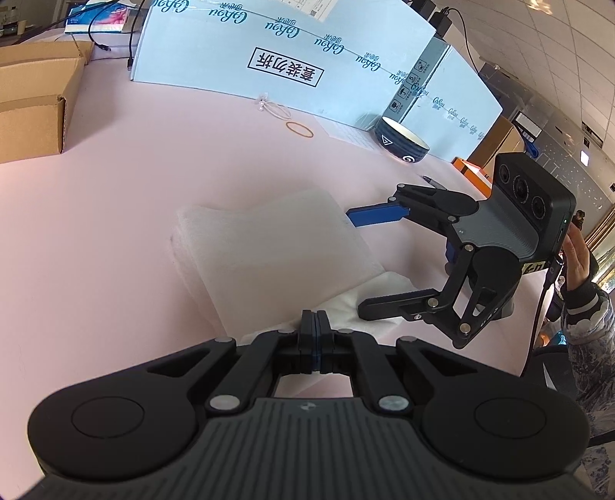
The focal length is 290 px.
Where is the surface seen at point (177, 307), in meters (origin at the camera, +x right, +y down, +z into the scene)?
(-0.070, 0.030, 0.141)

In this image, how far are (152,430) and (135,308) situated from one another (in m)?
0.103

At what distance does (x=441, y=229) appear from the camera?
0.236 metres

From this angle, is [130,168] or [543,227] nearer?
[543,227]

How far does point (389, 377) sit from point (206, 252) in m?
0.140

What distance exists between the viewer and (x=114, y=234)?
149 millimetres

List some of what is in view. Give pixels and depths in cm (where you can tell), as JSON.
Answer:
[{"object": "white non-woven shopping bag", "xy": [268, 246], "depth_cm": 20.5}, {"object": "big light-blue carton", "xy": [291, 57], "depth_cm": 38.4}, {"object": "pen", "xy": [434, 182]}, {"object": "rubber band", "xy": [299, 129]}, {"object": "dark bowl", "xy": [401, 140], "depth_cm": 47.7}]

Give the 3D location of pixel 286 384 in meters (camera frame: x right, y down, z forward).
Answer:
(-0.012, 0.070, 0.140)

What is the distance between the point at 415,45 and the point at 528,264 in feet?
1.570

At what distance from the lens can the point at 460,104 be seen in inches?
24.39

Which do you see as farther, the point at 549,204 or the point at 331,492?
the point at 549,204

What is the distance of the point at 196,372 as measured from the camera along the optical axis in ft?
0.236

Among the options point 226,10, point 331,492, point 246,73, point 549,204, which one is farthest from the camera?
point 246,73

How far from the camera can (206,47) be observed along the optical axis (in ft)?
1.044

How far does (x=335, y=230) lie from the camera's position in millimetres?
243

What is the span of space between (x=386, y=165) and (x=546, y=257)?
33.1 centimetres

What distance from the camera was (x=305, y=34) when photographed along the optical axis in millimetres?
357

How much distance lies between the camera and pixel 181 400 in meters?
0.056
